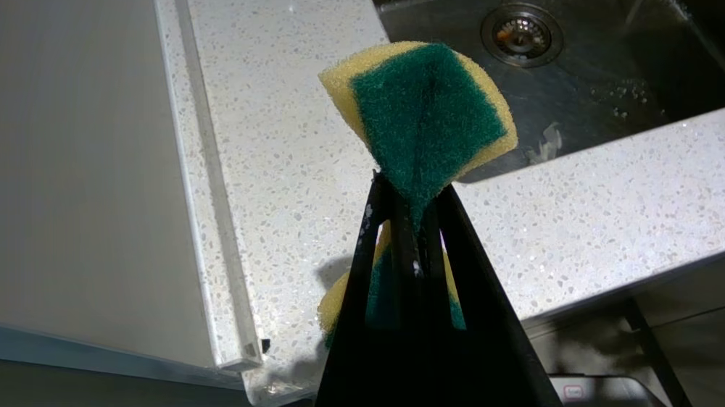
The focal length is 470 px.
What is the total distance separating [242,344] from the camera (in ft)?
0.809

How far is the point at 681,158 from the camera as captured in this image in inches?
12.10

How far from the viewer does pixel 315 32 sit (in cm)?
36.0

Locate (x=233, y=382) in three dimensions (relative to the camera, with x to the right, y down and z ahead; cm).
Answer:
(-6.6, 9.1, 24.0)

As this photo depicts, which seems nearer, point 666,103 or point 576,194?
point 576,194

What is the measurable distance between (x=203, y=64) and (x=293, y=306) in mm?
195

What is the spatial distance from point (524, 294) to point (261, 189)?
172mm

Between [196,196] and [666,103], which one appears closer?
[196,196]

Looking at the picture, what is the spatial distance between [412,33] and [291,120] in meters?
0.403

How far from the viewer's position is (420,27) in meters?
0.668

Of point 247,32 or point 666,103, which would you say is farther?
point 666,103

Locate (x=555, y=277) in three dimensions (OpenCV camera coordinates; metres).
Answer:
(0.112, 0.043, 0.271)

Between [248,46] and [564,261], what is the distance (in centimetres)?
26.6

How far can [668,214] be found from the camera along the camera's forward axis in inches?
11.33

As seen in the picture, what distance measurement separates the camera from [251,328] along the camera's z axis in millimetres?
261

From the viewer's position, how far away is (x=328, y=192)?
301 mm

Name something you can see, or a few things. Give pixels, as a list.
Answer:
- green-and-yellow sponge (423, 119)

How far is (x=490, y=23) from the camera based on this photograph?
66.1 cm
